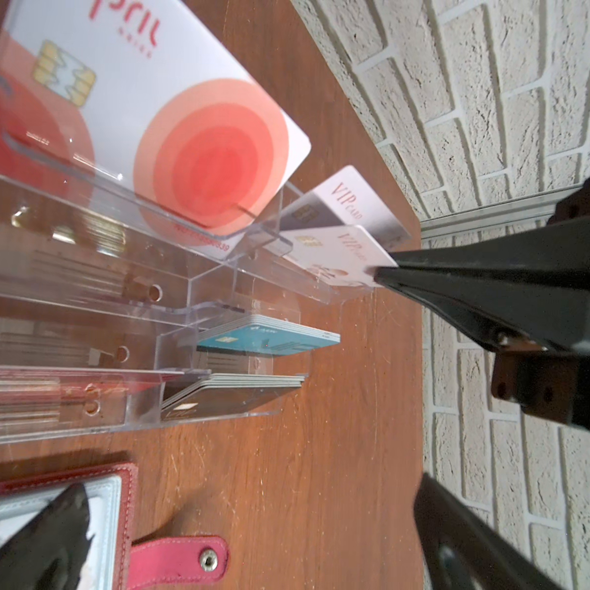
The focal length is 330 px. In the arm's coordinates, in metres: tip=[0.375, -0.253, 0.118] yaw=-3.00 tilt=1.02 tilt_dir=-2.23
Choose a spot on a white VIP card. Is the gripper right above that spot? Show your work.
White VIP card: pixel (339, 252)
Where the gripper would land: (85, 444)
Offset right in the image ≈ 0.062 m
Offset up in the image ≈ 0.084 m
Image right, in the arm's axes = (cos(yaw), sin(yaw)) = (cos(-3.00), sin(-3.00)) = (-0.990, -0.141)
Image up, in the arm's axes = (-sin(yaw), cos(yaw)) = (0.141, -0.990)
Move = offset right × image right + offset up × image up = 0.062 × (-0.990, -0.141) + 0.084 × (0.141, -0.990) = (-0.050, -0.092) m
Target = tip + move = (0.375, -0.253) + (-0.050, -0.092) = (0.325, -0.345) m
Distance to move = √((-0.050)² + (-0.092)²) = 0.105 m
Lined up (within 0.02 m)? 0.105 ≥ 0.02, so no
